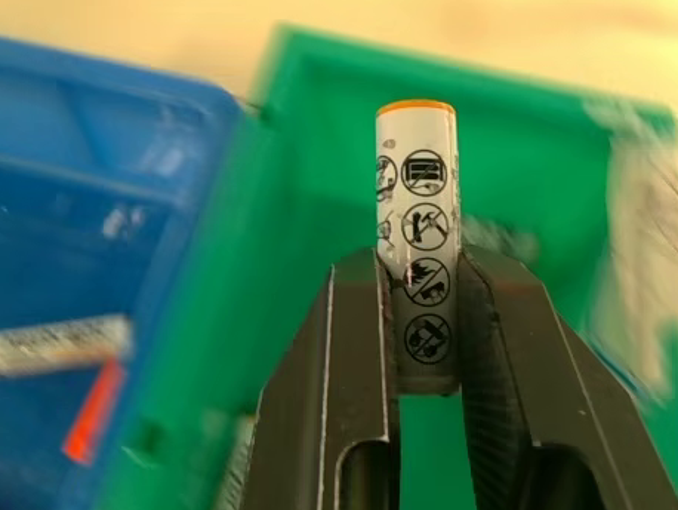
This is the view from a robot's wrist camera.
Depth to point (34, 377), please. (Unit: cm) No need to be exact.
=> 20 centimetres
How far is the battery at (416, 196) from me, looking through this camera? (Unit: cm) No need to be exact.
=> 9 centimetres
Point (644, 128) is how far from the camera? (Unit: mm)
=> 168 millimetres
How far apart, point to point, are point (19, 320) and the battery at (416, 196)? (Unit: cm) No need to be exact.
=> 17 centimetres
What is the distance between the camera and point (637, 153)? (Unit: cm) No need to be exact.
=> 17 centimetres
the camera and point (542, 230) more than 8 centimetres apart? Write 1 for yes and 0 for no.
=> 1
